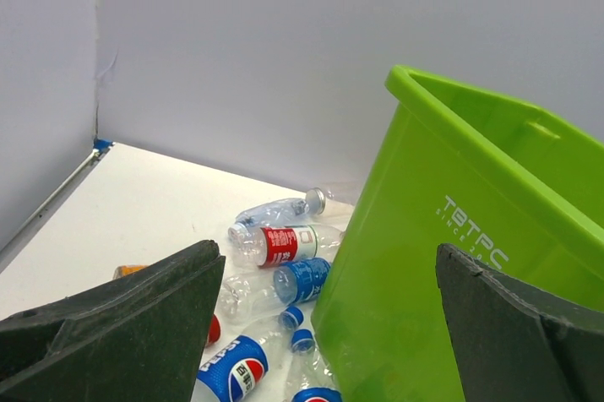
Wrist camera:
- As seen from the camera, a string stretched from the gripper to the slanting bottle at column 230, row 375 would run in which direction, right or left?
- Left.
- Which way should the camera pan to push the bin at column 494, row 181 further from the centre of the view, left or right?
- Left.
